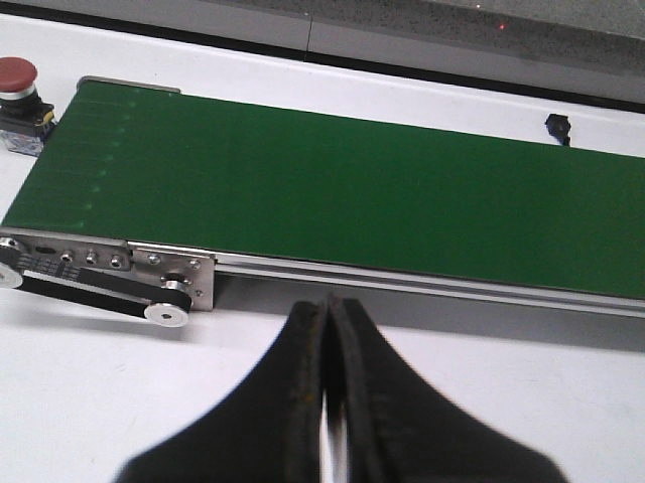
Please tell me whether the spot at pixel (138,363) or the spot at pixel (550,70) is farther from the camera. Looks like the spot at pixel (550,70).
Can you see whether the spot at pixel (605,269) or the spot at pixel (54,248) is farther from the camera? Looks like the spot at pixel (605,269).
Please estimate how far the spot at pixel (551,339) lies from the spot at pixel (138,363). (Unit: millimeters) I get 306 mm.
